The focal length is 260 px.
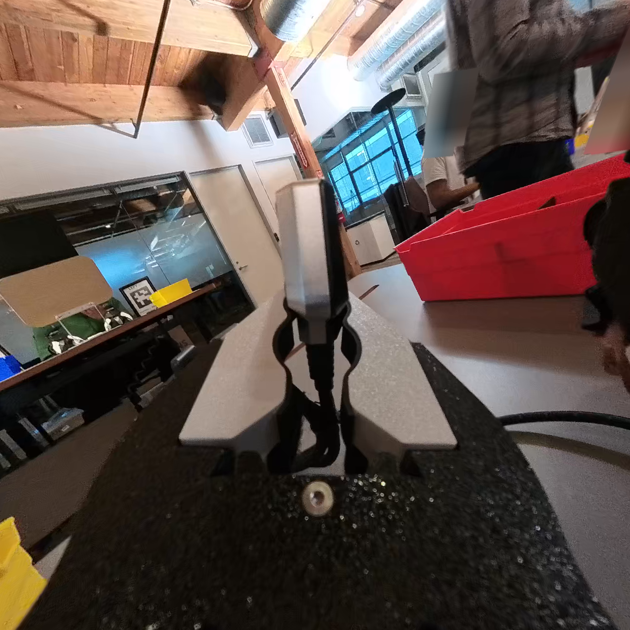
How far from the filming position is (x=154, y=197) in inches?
138.76

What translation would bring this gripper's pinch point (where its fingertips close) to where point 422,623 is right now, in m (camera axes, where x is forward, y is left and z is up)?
(-0.115, -0.015, -0.058)

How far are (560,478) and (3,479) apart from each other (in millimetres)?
577

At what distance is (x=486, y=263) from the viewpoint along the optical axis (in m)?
0.333

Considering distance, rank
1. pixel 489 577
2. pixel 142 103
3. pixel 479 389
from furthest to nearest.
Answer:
pixel 142 103, pixel 479 389, pixel 489 577

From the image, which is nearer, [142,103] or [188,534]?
[188,534]

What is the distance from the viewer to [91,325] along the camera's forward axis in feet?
5.510

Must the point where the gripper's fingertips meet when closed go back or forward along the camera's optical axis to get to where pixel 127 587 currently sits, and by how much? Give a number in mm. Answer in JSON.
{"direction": "back", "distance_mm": 113}

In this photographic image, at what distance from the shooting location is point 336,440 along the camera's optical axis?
125 millimetres

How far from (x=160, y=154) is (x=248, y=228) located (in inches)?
57.61

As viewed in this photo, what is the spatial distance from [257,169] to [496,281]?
5019mm

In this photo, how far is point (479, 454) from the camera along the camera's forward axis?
61 millimetres

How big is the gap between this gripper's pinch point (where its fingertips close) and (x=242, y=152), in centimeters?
511.1

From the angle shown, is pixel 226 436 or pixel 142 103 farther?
pixel 142 103

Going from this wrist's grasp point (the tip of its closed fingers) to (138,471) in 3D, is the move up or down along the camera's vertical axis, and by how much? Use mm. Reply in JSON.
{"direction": "down", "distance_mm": 49}

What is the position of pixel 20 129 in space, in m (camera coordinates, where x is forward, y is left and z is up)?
(2.704, 3.010, 1.902)

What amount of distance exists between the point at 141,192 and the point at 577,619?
4404 mm

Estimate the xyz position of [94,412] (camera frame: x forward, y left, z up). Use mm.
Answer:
(1563, 1306, -575)

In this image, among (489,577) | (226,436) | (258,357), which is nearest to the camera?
(489,577)

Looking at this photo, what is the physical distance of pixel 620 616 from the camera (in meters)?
0.099

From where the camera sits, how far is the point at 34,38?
236.2 cm

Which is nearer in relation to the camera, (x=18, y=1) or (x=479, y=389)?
(x=479, y=389)

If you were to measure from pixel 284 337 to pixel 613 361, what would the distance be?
161 mm

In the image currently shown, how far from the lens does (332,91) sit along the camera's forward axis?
165.96 inches

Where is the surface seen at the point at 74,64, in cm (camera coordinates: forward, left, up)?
(274.3, 249.4, 260.3)

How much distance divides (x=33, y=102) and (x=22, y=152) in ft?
1.716

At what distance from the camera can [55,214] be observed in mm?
2902
